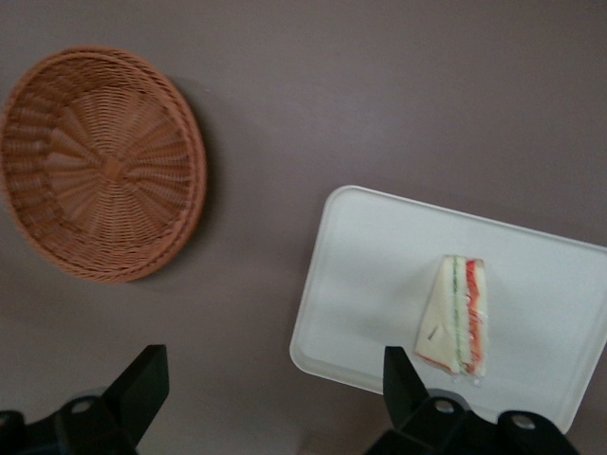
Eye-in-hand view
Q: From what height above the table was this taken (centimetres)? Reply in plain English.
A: It's 48.0 cm up.
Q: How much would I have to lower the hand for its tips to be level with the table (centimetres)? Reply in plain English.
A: The tips are 33.0 cm up.
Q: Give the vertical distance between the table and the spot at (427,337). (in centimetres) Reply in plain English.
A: Its height is 2.1 cm.
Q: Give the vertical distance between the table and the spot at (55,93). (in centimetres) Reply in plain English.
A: Its height is 3.0 cm.
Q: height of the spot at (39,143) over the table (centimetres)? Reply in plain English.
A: It's 1.9 cm up.
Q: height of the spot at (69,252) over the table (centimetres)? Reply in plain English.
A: It's 3.8 cm up.
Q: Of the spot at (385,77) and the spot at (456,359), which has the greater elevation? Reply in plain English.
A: It's the spot at (456,359).
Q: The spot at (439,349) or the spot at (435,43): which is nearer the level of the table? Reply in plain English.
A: The spot at (435,43) is lower.
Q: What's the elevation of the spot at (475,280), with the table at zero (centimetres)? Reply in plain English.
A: It's 2.1 cm up.
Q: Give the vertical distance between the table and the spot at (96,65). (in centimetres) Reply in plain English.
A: It's 4.5 cm up.
